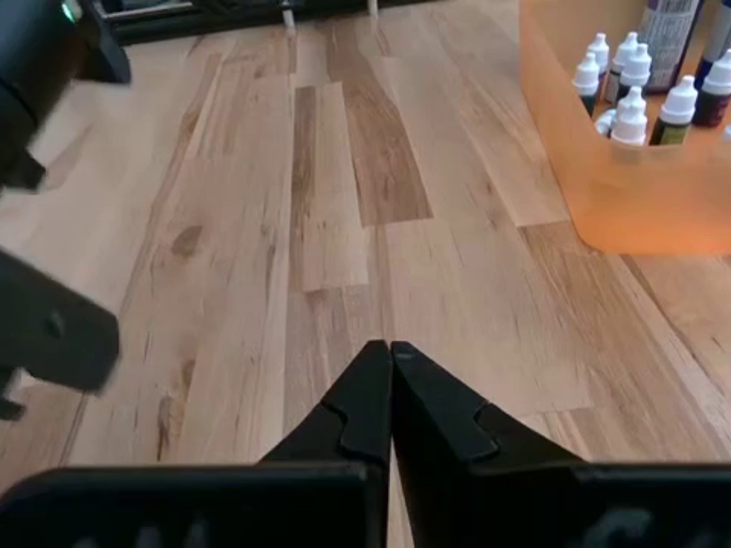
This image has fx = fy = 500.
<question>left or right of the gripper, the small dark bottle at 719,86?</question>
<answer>With the gripper as reference, the small dark bottle at 719,86 sits to the right.</answer>
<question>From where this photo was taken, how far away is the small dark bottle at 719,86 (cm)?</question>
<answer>In camera coordinates, the small dark bottle at 719,86 has a depth of 31.7 centimetres.</answer>
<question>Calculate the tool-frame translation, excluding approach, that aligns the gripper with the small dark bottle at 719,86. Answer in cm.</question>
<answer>The sideways and vertical offset from the gripper's axis to the small dark bottle at 719,86 is 23.5 centimetres to the right and 6.0 centimetres up.</answer>
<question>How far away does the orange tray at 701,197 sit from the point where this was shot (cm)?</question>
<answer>The distance from the camera to the orange tray is 23.1 centimetres.</answer>
